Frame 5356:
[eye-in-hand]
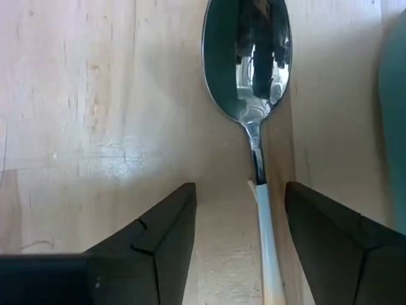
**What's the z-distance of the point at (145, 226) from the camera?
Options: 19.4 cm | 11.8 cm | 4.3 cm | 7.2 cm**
7.2 cm

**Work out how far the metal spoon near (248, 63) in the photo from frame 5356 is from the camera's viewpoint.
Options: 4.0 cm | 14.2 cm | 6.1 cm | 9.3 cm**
9.3 cm

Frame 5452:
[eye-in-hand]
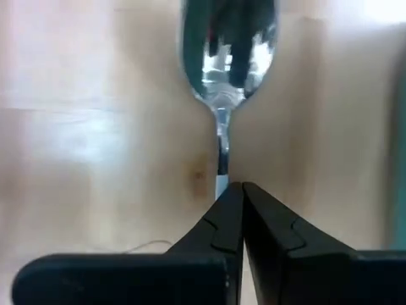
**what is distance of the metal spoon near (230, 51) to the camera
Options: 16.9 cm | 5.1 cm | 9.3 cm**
9.3 cm

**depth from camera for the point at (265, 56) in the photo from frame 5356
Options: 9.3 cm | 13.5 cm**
9.3 cm

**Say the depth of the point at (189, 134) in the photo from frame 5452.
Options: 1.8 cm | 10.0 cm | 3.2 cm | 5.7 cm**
10.0 cm

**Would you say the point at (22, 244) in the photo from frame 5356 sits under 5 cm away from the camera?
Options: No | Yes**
No

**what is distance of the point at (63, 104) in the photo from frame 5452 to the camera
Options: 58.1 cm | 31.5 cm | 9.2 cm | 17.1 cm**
9.2 cm

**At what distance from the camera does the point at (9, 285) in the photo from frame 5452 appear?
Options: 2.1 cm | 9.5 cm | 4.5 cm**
9.5 cm

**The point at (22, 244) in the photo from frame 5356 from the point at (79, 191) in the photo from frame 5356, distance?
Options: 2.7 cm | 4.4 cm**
2.7 cm

